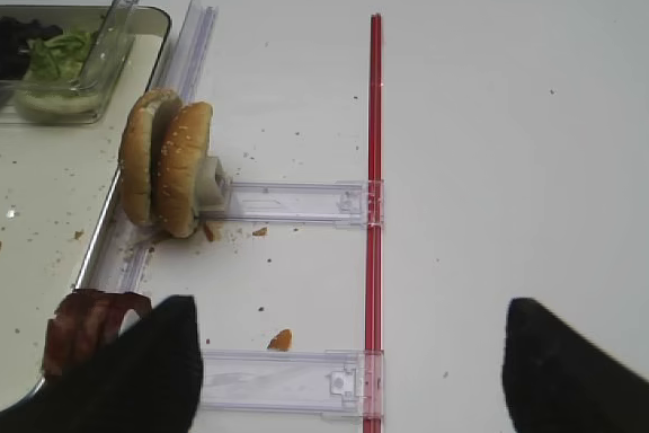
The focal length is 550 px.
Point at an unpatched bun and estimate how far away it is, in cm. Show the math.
Position in the image: (153, 111)
Edges: (129, 217), (159, 89)
Size in pixels = sqrt((159 - 129)**2 + (217 - 89)**2) = 131 px
Physical size ~ 8.4 cm
Depth = focal length * physical size / size in pixels = 550 * 8.4 / 131 = 35.3 cm
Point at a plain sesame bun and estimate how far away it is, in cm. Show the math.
Position in the image: (184, 152)
Edges: (172, 234), (190, 104)
Size in pixels = sqrt((190 - 172)**2 + (234 - 104)**2) = 131 px
Physical size ~ 8.5 cm
Depth = focal length * physical size / size in pixels = 550 * 8.5 / 131 = 35.7 cm
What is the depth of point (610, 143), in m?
0.448
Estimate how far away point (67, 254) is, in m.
0.382
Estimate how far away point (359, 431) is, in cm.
31.6
